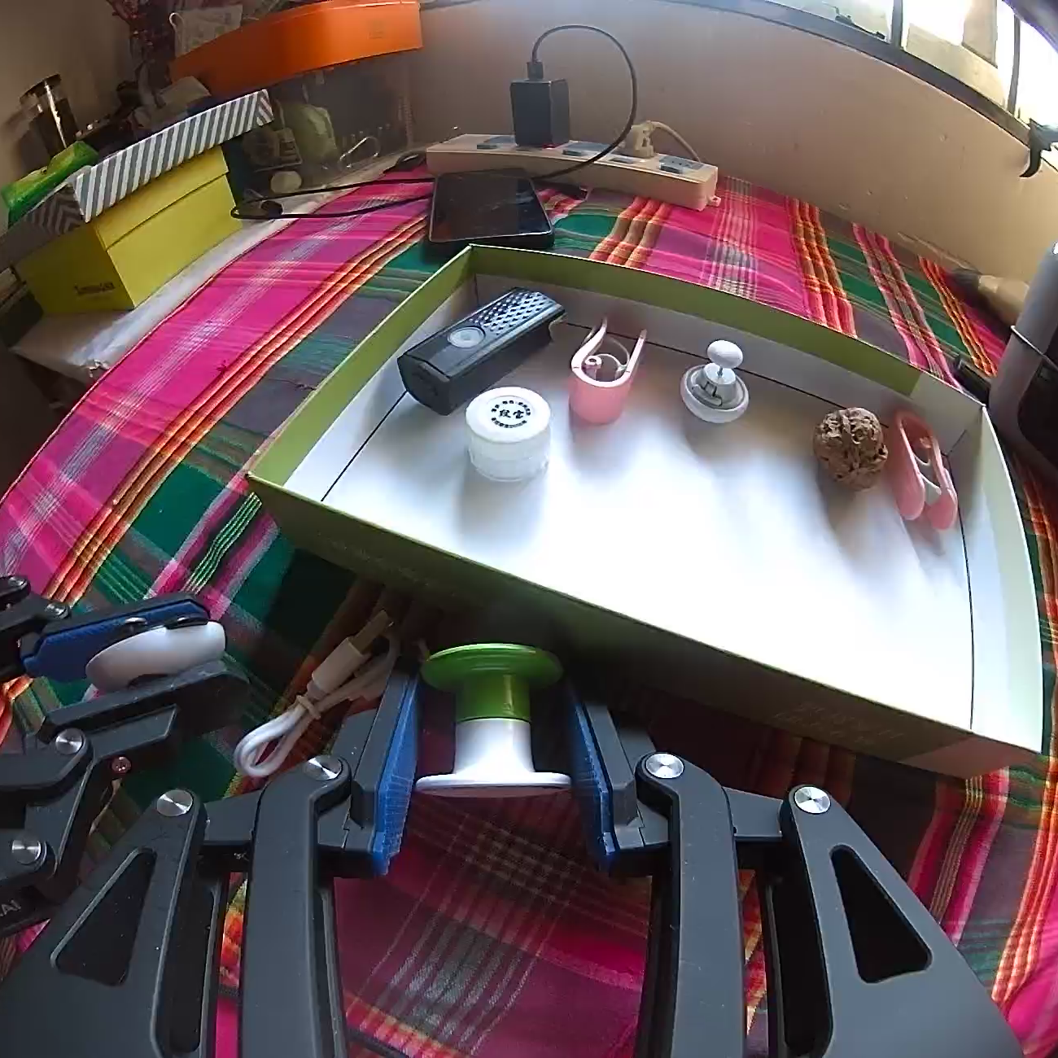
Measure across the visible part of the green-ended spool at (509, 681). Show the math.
Physical size ≈ 3.0 cm
Edge pixels: (430, 683), (556, 680)
Apparent size = √((556 − 430)² + (683 − 680)²) = 126 px
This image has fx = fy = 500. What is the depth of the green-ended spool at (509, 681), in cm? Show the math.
Depth = focal length × physical size / apparent size = 500 × 3.0 / 126 = 11.9 cm
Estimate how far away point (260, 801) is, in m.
0.069
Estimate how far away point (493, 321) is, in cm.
17.5
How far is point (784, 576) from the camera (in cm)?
13.6
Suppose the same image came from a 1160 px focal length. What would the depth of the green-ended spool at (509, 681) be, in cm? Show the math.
Depth = focal length × physical size / apparent size = 1160 × 3.0 / 126 = 27.6 cm
